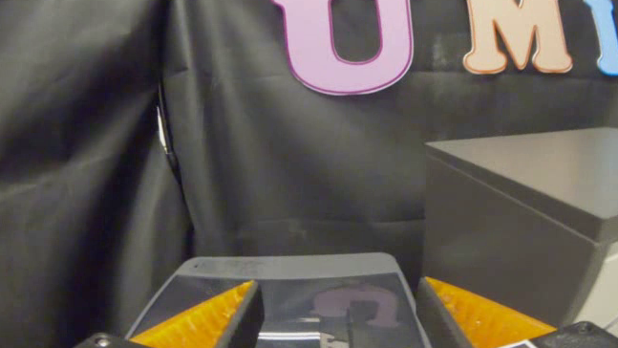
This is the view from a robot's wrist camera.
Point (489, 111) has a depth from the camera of 49 centimetres.
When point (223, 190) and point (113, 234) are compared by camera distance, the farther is point (223, 190).
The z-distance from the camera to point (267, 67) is 50 centimetres.
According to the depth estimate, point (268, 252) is 57 centimetres from the camera.
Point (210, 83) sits 51 centimetres from the camera.
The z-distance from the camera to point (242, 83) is 51 centimetres.
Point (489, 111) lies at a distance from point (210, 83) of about 50 centimetres.
